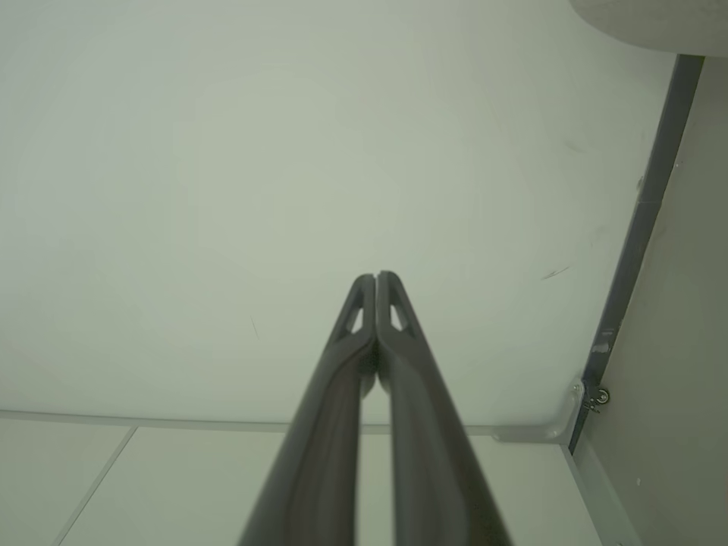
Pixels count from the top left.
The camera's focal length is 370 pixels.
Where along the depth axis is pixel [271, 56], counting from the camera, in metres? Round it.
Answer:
Close to 0.63 m.
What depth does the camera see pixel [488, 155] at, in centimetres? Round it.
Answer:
The camera is 71 cm from pixel [488, 155].
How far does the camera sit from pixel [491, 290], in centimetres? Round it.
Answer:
Maybe 81 cm.
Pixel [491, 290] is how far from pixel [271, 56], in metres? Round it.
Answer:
Roughly 0.61 m in a straight line.
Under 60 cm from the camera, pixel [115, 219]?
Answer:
No
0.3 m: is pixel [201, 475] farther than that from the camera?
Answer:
Yes
